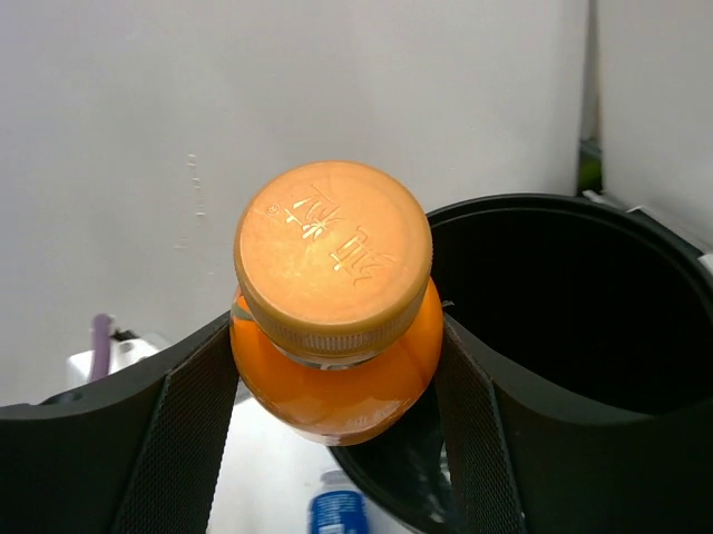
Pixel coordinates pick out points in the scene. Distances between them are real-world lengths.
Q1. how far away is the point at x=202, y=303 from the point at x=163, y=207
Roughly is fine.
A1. 16 cm

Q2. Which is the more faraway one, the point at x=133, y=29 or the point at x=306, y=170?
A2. the point at x=133, y=29

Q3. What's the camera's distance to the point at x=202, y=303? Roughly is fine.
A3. 60 cm

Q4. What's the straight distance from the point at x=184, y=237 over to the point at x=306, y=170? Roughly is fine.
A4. 47 cm

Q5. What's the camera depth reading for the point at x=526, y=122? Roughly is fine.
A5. 58 cm

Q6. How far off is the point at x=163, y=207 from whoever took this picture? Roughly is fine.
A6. 49 cm

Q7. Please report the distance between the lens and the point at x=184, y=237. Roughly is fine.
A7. 52 cm

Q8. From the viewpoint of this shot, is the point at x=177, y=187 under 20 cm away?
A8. nope

